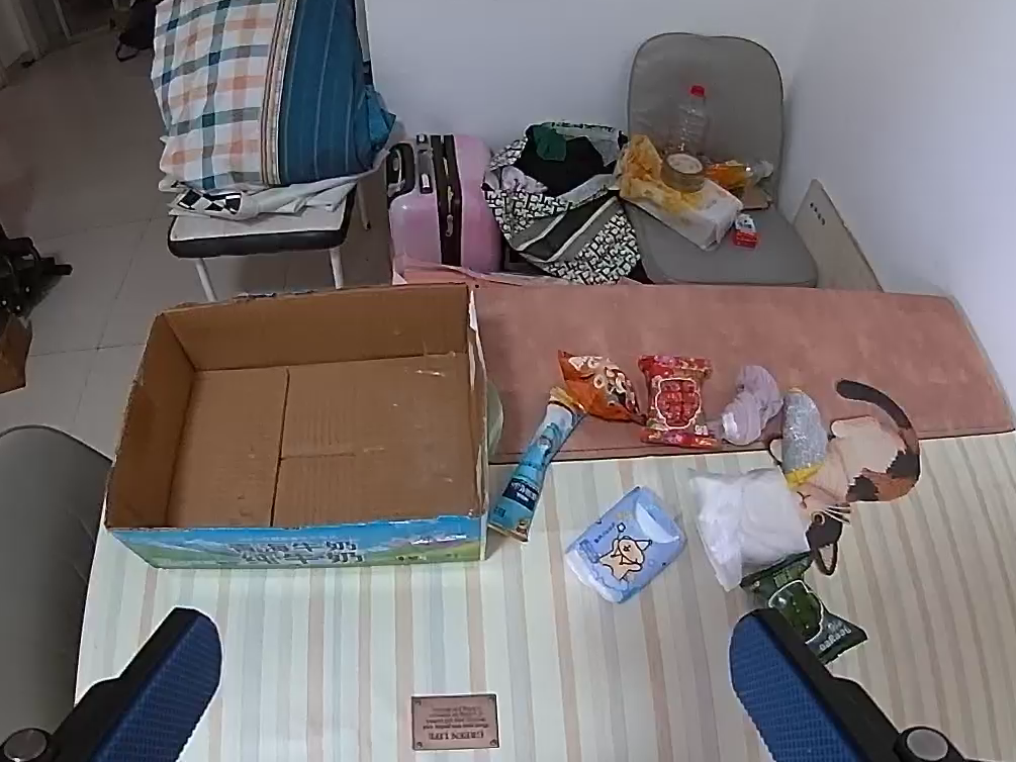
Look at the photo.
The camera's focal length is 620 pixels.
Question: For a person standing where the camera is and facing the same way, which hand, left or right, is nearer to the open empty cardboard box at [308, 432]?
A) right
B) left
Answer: B

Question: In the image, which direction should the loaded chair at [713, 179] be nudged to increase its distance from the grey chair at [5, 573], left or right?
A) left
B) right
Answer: B

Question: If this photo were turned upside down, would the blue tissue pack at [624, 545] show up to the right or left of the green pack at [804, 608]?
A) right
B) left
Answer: A

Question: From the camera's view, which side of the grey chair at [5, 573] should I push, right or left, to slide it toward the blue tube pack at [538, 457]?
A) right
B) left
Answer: B

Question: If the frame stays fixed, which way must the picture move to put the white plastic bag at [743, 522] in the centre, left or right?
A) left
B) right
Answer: A

